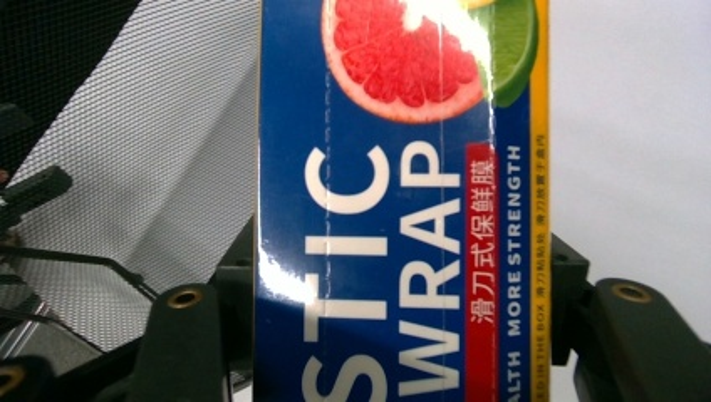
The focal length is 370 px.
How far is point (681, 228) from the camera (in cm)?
22.1
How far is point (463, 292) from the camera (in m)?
0.066
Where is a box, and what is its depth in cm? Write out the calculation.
Pixel: (401, 307)
Edge pixels: (259, 201), (547, 201)
Apparent span = 547 - 259 = 288 px
Physical span ~ 5.4 cm
Depth = focal length * physical span / apparent span = 370 * 5.4 / 288 = 6.9 cm
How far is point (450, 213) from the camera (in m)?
0.067
